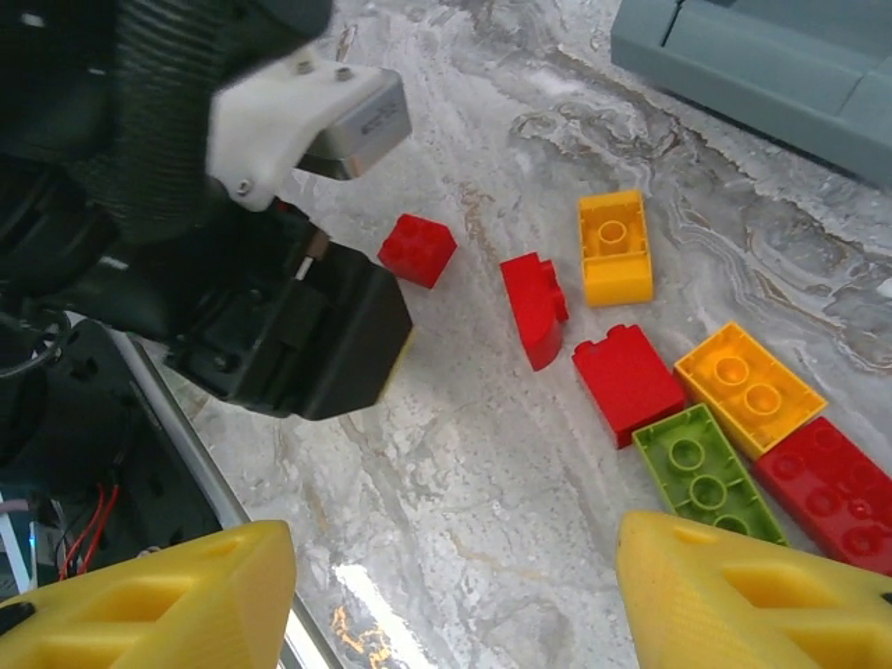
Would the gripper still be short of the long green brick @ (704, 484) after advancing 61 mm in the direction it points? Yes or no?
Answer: Yes.
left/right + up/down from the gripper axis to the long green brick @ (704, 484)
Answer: 9.9 cm right and 7.1 cm down.
